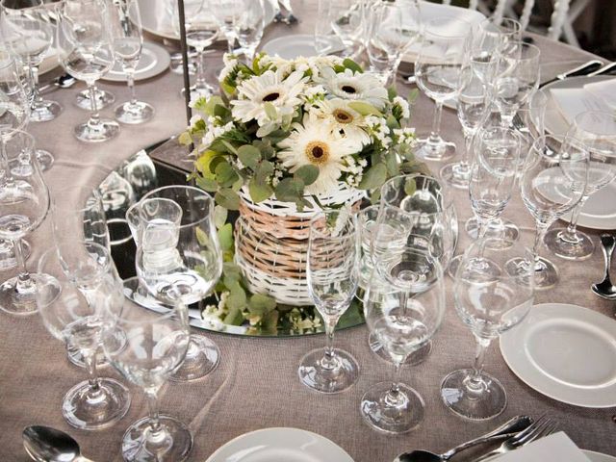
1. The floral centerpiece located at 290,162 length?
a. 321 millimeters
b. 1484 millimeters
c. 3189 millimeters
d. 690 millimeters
a.
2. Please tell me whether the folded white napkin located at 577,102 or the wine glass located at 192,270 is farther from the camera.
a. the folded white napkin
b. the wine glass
a.
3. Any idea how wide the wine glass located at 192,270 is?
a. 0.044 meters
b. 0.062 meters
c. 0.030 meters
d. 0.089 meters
d.
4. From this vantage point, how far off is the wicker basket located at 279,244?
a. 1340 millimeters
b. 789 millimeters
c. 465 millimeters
a.
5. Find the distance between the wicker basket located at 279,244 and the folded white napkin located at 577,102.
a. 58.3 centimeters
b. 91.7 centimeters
a.
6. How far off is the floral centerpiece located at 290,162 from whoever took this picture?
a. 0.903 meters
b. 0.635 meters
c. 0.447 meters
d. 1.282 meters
d.
